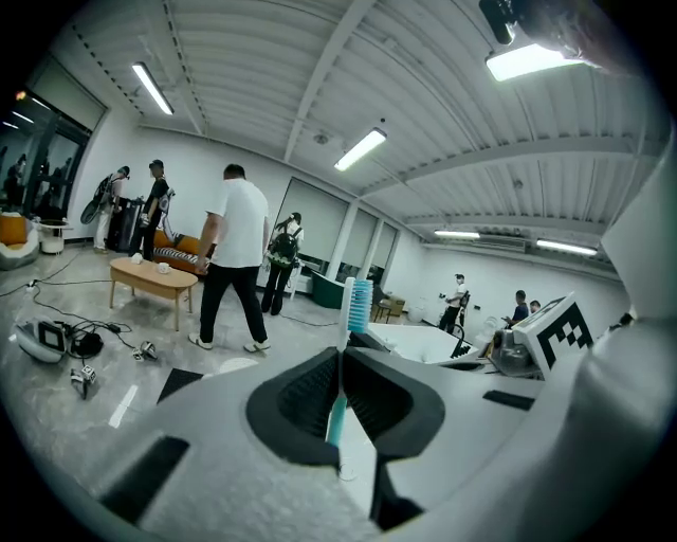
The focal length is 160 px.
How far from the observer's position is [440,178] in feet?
7.06

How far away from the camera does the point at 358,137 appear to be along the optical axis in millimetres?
1921

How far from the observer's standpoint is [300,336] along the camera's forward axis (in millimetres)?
1937

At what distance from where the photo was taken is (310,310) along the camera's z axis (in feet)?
9.53

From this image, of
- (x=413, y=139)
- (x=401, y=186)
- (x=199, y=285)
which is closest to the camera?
(x=413, y=139)

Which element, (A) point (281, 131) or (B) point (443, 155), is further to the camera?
(A) point (281, 131)

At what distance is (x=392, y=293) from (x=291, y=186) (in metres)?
4.11

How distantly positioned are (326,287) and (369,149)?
2544 millimetres

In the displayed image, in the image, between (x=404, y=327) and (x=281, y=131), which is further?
(x=281, y=131)

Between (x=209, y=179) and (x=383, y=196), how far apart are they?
3814 millimetres

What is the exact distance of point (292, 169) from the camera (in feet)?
10.28

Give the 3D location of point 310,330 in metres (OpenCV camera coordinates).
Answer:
(-0.386, 0.857, 2.163)

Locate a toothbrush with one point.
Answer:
(357, 306)

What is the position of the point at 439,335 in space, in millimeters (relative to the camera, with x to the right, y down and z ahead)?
(1419, 907, 1929)

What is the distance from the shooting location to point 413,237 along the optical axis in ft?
15.71

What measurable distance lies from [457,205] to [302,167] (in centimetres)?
330.0

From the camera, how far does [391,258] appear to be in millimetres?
4616

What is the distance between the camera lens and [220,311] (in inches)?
67.70
